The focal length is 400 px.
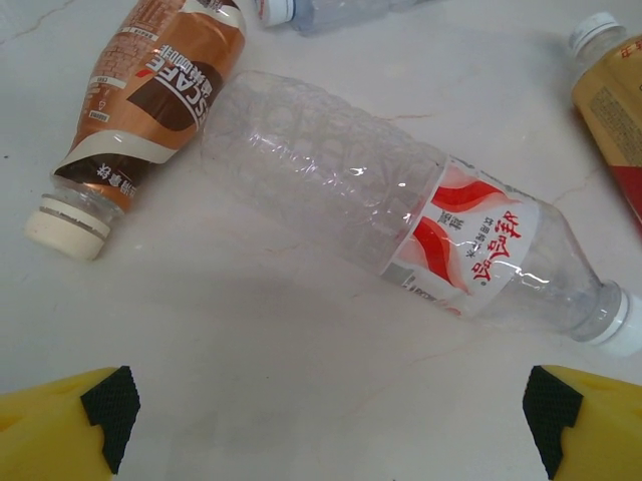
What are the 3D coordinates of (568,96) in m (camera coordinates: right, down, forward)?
(0.196, -0.114, 0.310)

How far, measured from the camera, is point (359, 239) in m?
0.18

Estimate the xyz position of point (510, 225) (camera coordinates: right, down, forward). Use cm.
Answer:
(8.0, -0.6, 16.6)

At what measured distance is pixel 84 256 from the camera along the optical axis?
184 millimetres

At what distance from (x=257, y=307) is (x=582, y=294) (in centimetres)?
15.1

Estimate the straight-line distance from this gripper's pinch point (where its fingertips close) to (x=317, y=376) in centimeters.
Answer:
10.1

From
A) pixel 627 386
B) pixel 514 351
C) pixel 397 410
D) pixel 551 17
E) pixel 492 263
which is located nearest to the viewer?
pixel 627 386

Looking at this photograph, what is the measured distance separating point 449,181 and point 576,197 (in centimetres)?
14.7

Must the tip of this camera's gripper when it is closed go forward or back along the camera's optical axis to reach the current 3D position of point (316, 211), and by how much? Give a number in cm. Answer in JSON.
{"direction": "forward", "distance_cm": 8.6}

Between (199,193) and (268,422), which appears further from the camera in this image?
(199,193)

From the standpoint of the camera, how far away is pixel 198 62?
0.20 metres

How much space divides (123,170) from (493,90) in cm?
26.5

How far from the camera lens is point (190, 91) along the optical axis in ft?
0.67

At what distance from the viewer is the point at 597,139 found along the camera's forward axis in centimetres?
26.9

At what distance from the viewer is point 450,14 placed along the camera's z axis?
1.108ft

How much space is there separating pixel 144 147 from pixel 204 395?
0.402 feet

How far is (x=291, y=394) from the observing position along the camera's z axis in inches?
7.25

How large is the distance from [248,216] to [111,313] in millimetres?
84

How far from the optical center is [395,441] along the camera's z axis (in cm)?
18.1

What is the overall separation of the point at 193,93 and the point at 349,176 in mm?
98

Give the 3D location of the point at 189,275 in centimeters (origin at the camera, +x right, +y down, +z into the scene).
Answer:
(-6.8, 1.8, 20.3)

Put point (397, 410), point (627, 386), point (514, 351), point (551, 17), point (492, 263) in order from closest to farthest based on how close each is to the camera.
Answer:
1. point (627, 386)
2. point (492, 263)
3. point (397, 410)
4. point (514, 351)
5. point (551, 17)

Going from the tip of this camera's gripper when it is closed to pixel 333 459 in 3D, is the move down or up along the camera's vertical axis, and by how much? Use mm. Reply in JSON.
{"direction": "down", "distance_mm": 63}

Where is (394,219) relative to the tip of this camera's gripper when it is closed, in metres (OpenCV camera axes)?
(0.030, -0.043, 0.076)

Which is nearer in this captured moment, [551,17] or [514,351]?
[514,351]

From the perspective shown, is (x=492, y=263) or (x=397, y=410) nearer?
(x=492, y=263)

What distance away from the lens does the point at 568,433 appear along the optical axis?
0.256 ft
